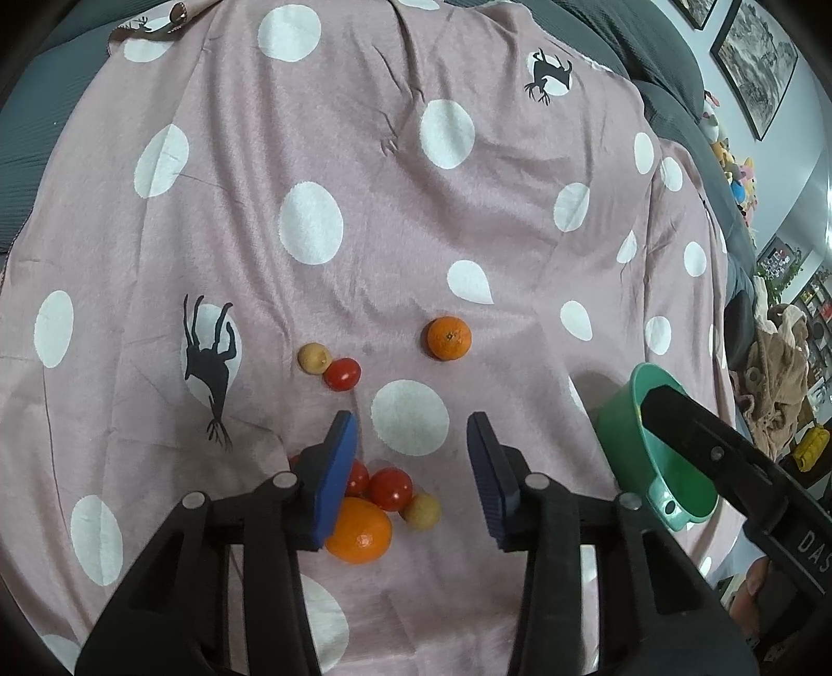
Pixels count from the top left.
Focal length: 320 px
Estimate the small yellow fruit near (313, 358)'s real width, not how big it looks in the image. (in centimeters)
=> Around 2.6 cm, I'd say.
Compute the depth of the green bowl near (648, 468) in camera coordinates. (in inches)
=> Its depth is about 8.1 in.
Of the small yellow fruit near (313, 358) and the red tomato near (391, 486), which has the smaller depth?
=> The red tomato is closest.
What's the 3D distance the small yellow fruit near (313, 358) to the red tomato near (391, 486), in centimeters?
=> They're about 11.5 cm apart.
